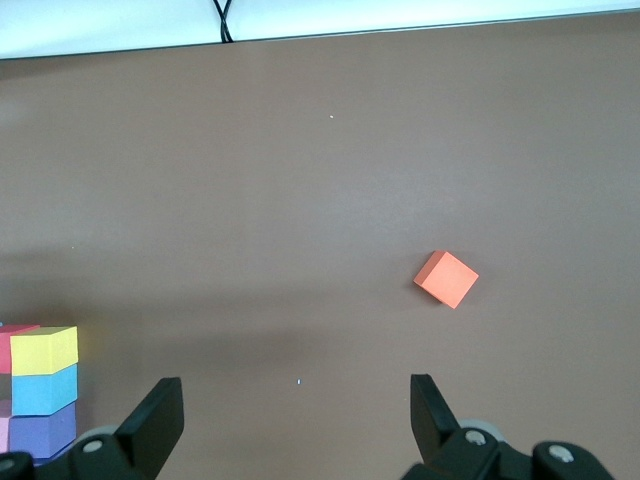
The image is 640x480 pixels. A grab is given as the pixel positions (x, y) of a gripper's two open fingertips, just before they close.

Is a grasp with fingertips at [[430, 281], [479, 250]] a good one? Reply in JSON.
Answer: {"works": false, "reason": "finger_hits_object"}

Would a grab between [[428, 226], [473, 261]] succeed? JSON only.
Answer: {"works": false, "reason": "misses"}

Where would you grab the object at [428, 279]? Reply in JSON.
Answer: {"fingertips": [[421, 261], [466, 296]]}

